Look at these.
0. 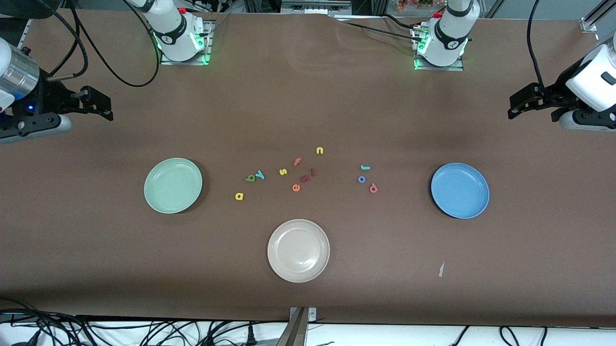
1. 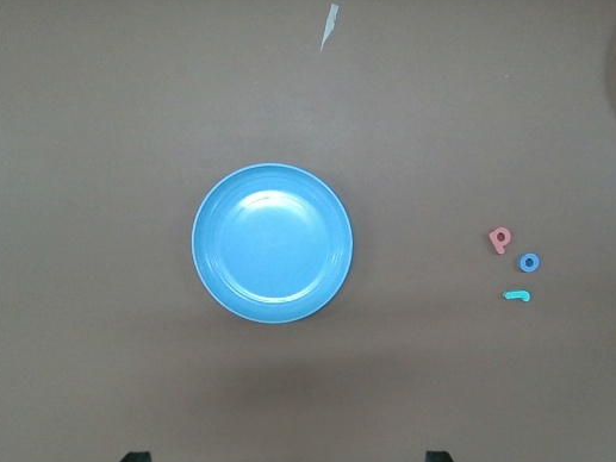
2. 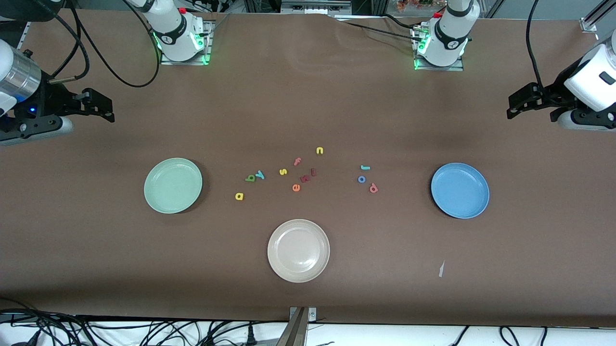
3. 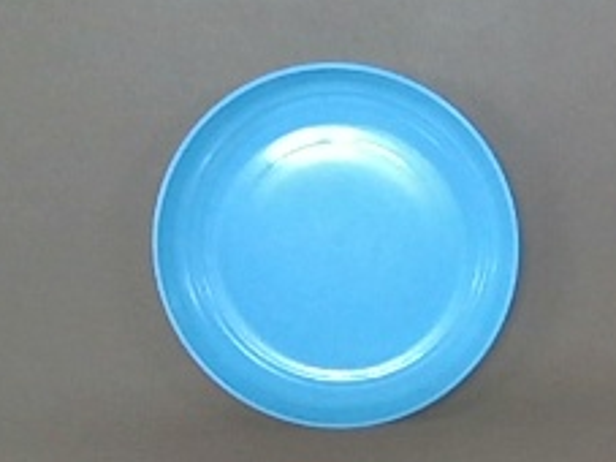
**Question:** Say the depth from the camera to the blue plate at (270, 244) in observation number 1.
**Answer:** 589 millimeters

